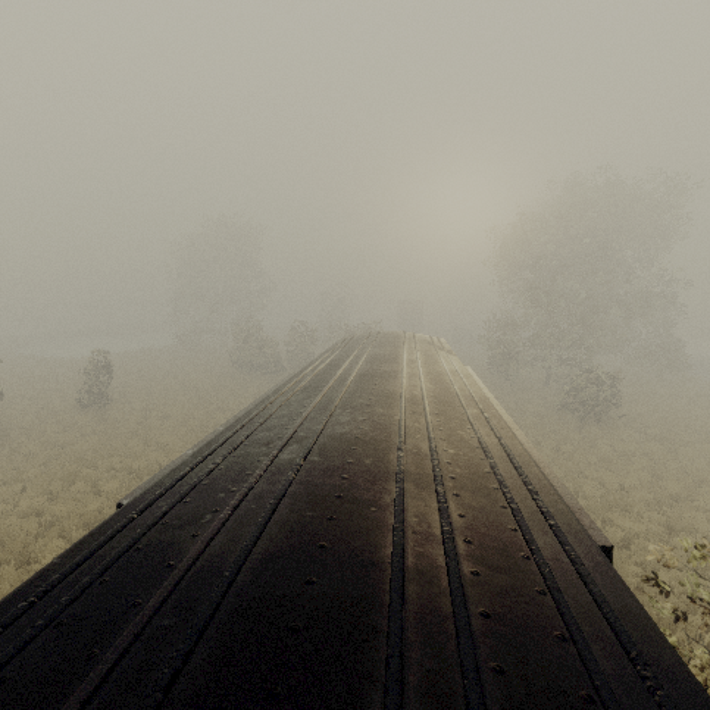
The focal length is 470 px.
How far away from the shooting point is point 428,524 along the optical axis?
123 inches

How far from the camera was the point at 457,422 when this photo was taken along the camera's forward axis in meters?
5.70

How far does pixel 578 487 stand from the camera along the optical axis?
56.3 feet

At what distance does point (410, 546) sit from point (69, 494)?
641 inches

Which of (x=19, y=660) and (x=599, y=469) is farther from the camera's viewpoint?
(x=599, y=469)

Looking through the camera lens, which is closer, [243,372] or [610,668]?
[610,668]

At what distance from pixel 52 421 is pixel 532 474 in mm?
25162

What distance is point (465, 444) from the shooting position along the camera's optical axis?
491cm

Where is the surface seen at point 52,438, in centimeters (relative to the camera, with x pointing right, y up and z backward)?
(-1384, -383, -2060)

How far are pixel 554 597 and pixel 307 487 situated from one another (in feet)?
5.61

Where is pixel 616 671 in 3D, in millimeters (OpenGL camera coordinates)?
(1120, -1362, -2164)

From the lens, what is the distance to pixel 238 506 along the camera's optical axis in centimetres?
329

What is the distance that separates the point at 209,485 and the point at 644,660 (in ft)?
9.58

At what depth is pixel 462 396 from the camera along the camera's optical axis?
7.31 metres

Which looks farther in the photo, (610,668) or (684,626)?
(684,626)

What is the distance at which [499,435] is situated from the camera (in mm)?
5415

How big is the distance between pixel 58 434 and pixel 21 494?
7426 millimetres

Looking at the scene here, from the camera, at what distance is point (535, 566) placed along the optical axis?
2.86 m

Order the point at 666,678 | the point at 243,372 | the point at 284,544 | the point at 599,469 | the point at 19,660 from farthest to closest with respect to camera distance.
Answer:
the point at 243,372 > the point at 599,469 > the point at 284,544 > the point at 666,678 > the point at 19,660

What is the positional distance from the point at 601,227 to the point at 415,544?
33961 mm

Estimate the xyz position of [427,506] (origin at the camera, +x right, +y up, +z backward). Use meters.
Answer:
(0.49, -1.05, -3.36)

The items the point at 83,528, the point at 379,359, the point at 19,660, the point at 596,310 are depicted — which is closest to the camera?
the point at 19,660
